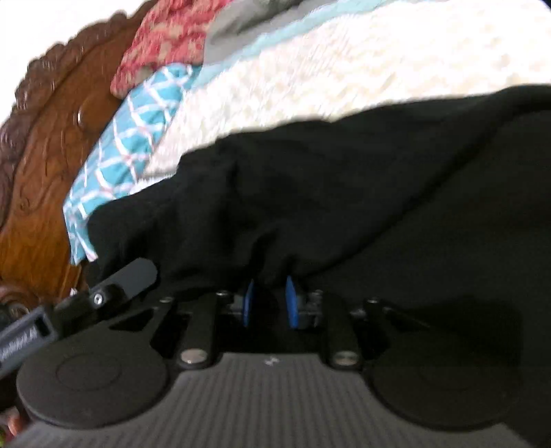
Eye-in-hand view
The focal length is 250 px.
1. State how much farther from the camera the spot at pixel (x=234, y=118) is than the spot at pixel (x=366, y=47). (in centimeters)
Looks like 10.0 centimeters.
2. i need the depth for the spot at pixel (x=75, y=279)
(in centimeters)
Roughly 75.3 centimeters.
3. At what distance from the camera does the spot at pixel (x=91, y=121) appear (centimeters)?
72.5 centimeters, roughly.
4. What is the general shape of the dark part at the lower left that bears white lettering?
It has a rounded, cylindrical shape.
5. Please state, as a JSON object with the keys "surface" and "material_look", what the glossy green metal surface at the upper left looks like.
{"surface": "brown, not green", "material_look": "carved wood, not metal"}
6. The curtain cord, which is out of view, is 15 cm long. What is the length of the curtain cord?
15 cm
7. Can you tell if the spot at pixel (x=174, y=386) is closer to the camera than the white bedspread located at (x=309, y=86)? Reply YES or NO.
YES
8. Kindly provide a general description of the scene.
A gripper with two narrow blue-edged fingers is positioned over a dark piece of fabric lying on a pale bedspread. Patterned cloths in blue and white and in red lie near the far edge, beside a brown carved wooden surface.
